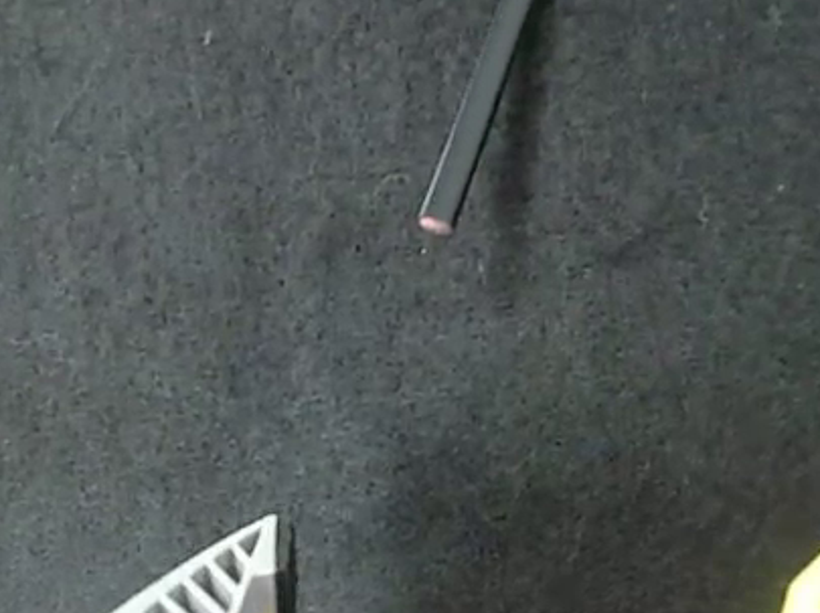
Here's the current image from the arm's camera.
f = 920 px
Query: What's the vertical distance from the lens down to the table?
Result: 5.6 inches.
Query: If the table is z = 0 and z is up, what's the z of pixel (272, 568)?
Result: 1.4 inches.
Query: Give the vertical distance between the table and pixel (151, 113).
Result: 0.0 inches.
